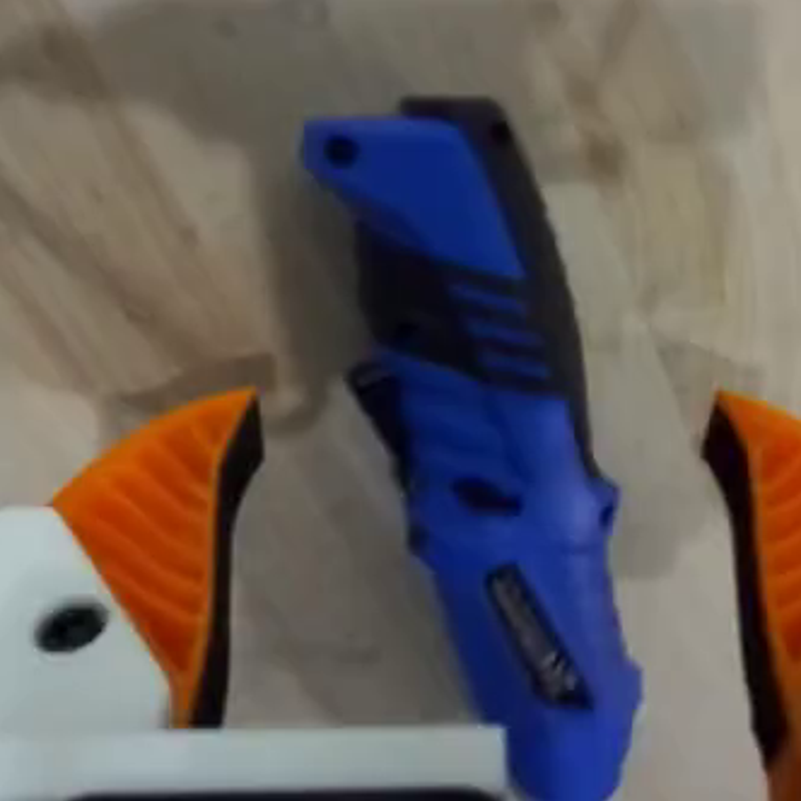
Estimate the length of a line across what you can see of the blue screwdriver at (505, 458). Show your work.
True span ≈ 4.7 cm
Edge pixels: (399, 484), (590, 439)
Span in the image = sqrt((590 - 399)^2 + (484 - 439)^2) = 196 px
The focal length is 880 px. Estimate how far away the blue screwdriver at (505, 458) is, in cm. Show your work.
Distance from the camera = focal length * true span / span in the image = 880 * 4.7 / 196 = 21.1 cm
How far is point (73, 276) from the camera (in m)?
0.206
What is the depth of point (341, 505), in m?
0.246
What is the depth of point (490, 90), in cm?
21.0
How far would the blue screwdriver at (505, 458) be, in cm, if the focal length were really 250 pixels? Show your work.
Distance from the camera = focal length * true span / span in the image = 250 * 4.7 / 196 = 6.0 cm
